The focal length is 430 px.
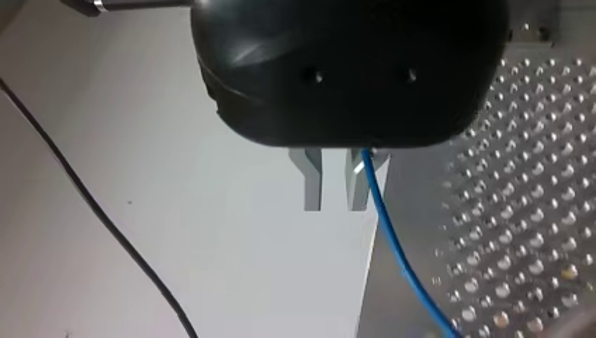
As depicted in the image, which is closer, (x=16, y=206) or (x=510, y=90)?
(x=510, y=90)

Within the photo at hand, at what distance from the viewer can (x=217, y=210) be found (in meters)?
1.38

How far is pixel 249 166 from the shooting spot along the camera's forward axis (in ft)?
4.73

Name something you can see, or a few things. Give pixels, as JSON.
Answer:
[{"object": "blue cable", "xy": [392, 247]}]

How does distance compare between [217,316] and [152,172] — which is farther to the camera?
[152,172]

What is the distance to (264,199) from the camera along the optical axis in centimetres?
136.1

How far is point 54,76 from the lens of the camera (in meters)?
1.93

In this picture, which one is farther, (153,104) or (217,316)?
(153,104)

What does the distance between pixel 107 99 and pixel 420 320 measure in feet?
5.82

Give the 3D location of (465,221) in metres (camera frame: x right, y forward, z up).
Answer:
(0.123, 0.322, -0.030)

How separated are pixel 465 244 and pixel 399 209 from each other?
56 mm

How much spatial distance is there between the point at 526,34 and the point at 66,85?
1.95 m

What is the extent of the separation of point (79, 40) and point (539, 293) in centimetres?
225.4

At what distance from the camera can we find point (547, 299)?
0.922ft

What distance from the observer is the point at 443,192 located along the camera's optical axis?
33.9 cm

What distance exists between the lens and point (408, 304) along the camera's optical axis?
303mm

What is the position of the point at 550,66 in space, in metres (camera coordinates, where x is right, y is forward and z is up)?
(0.215, 0.372, 0.100)

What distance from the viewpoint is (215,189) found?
4.682ft
